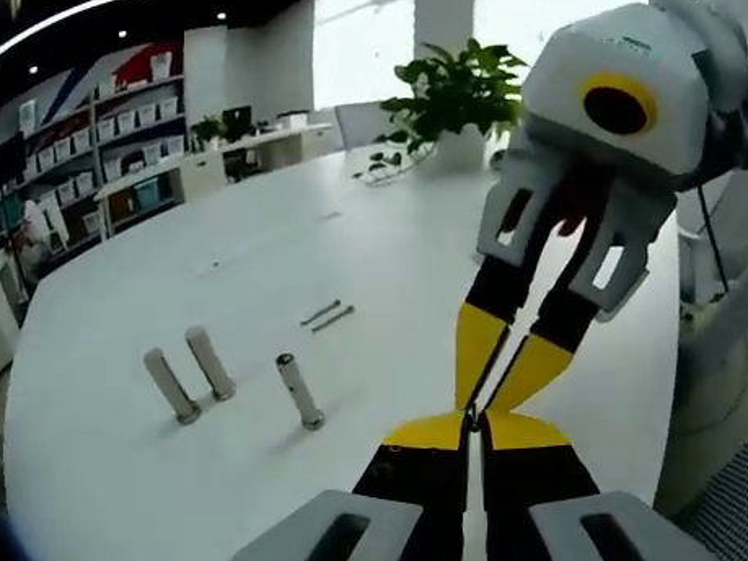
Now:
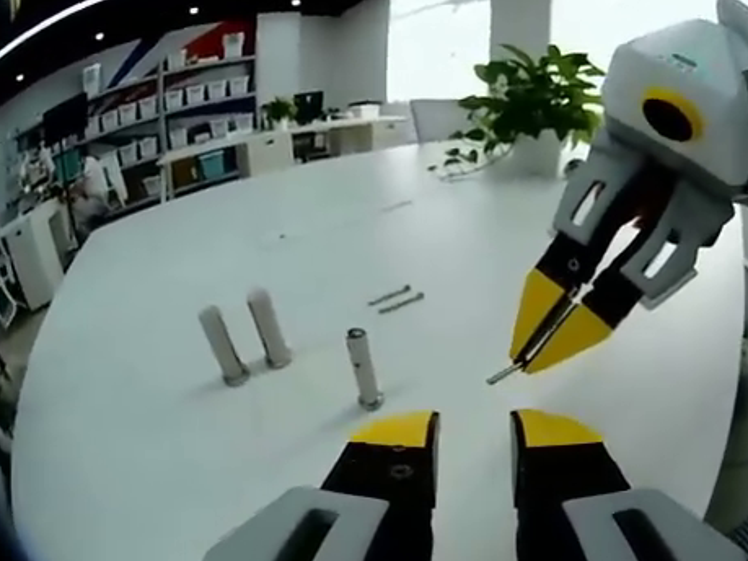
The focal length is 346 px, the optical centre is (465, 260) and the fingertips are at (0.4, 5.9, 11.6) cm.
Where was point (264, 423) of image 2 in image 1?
[218, 458]
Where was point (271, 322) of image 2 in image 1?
[211, 356]
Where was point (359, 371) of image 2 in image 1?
[295, 395]
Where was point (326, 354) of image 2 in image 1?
[266, 380]
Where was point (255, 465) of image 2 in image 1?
[216, 499]
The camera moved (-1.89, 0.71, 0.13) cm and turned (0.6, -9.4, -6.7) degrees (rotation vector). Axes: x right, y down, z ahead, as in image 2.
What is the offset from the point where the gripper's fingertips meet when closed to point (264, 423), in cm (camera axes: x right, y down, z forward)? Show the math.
Same point in image 1: (218, 458)
Lens distortion: too large to triangulate
Depth ≈ 19.5 cm
Right of the camera ≈ -14.3 cm
Down from the camera ≈ 11.6 cm
Offset = (right, down, depth) - fingertips = (-14.3, 11.6, 19.5) - (0.4, 5.9, 11.6) = (-14.7, 5.7, 7.9) cm
Is that point where the fingertips would close? no
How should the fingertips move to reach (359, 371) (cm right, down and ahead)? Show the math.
Same point in image 1: (295, 395)
Lens distortion: too large to triangulate
Depth ≈ 20.6 cm
Right of the camera ≈ -6.8 cm
Down from the camera ≈ 7.1 cm
Offset = (right, down, depth) - fingertips = (-6.8, 7.1, 20.6) - (0.4, 5.9, 11.6) = (-7.2, 1.2, 9.0) cm
Is that point where the fingertips would close? no
